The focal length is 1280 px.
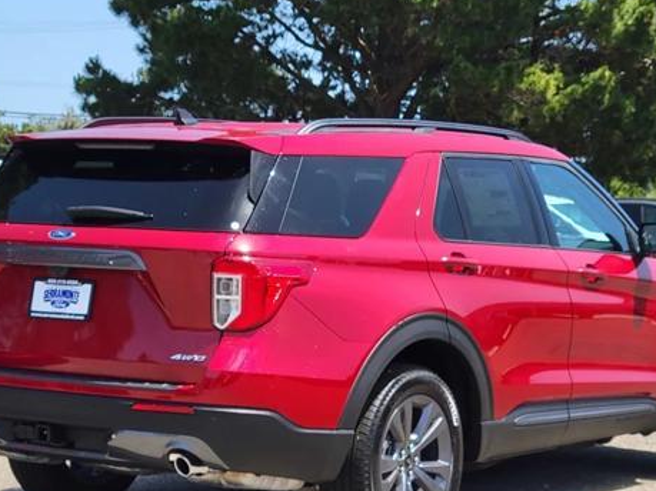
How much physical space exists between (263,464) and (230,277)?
73 centimetres

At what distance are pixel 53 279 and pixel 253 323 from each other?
2.98 ft

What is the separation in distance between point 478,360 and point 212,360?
140 cm

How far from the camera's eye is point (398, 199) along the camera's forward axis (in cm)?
545

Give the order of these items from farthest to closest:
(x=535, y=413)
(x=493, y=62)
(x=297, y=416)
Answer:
(x=493, y=62)
(x=535, y=413)
(x=297, y=416)

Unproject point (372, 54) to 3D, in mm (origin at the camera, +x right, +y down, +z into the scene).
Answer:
(1022, -4399, 29471)

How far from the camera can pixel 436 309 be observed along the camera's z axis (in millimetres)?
5406

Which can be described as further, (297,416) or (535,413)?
(535,413)

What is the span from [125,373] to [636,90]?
26.5 meters

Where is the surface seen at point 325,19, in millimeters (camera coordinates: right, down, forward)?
(-61, -4926, 27819)

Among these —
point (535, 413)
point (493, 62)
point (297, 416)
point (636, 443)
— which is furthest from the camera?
point (493, 62)

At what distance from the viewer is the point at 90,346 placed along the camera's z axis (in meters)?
5.04

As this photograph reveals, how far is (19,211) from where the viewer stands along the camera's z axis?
5.44 m

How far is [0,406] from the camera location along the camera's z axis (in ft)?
17.0

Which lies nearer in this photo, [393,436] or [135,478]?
[393,436]

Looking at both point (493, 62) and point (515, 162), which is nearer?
point (515, 162)

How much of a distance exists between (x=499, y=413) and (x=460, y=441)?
0.95 feet

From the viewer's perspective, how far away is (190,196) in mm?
5092

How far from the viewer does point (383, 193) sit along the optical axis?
5.42 metres

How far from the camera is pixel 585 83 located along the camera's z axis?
2818 centimetres

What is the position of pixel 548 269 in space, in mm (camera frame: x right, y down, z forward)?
(1065, 114, 6168)

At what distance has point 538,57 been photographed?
1184 inches

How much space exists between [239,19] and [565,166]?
22.5 meters
